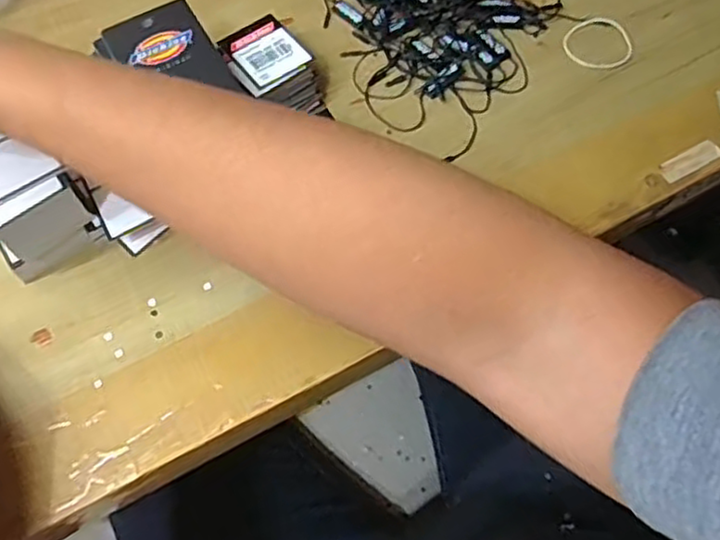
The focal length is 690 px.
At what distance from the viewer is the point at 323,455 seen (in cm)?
55.6

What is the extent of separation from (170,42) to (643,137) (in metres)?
0.26

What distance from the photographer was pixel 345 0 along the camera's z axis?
42.9cm

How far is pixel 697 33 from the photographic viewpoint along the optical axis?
405 millimetres

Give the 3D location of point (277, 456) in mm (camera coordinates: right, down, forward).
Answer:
(-57, 126, 504)

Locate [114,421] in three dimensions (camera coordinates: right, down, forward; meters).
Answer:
(-0.109, 0.065, 0.323)

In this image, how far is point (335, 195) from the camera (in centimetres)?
21.6

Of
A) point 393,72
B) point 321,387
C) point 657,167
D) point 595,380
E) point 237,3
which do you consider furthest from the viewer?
point 237,3

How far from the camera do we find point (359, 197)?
21.5 centimetres

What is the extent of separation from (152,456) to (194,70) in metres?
0.19

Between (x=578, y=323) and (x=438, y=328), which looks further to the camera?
(x=438, y=328)

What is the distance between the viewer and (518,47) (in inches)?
15.88

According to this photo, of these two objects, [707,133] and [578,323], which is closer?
[578,323]

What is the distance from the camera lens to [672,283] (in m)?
0.22

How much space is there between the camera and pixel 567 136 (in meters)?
0.37

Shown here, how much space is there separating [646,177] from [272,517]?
31.6 centimetres

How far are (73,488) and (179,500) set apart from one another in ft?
0.56

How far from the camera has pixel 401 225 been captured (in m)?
0.21

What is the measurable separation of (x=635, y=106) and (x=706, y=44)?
0.226ft

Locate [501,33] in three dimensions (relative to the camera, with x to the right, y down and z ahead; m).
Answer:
(0.087, -0.146, 0.406)

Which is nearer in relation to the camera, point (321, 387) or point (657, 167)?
point (321, 387)

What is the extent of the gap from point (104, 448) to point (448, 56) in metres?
0.28

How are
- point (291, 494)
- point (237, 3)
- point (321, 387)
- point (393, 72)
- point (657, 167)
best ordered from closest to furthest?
1. point (321, 387)
2. point (657, 167)
3. point (393, 72)
4. point (237, 3)
5. point (291, 494)
